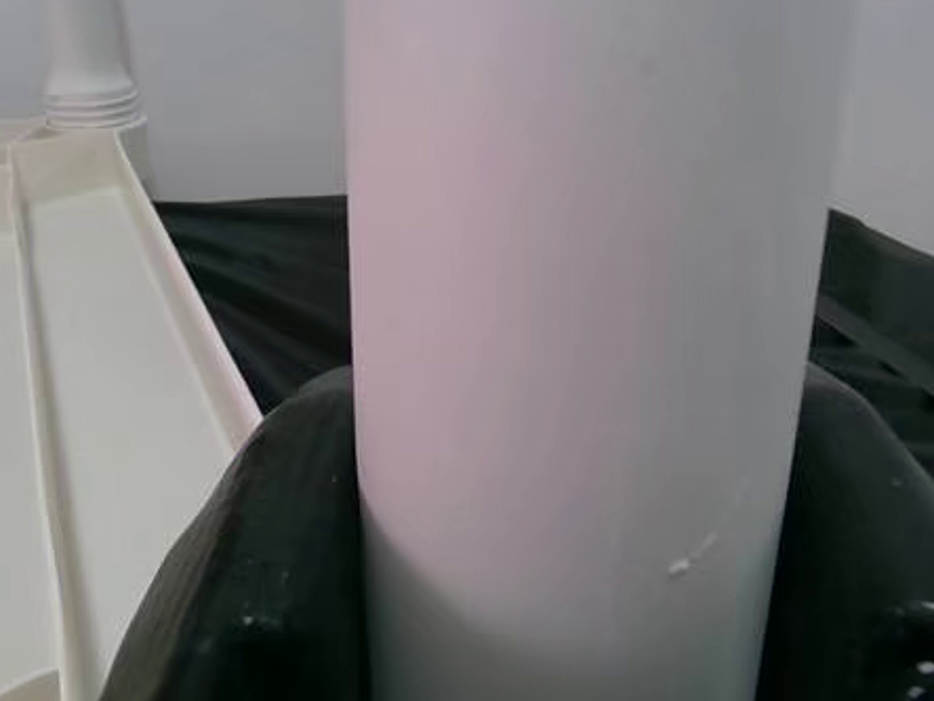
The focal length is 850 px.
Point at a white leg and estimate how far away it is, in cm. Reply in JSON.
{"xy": [600, 13], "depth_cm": 5.2}
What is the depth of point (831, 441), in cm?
6.9
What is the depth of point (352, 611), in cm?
6.7
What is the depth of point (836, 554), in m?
0.06
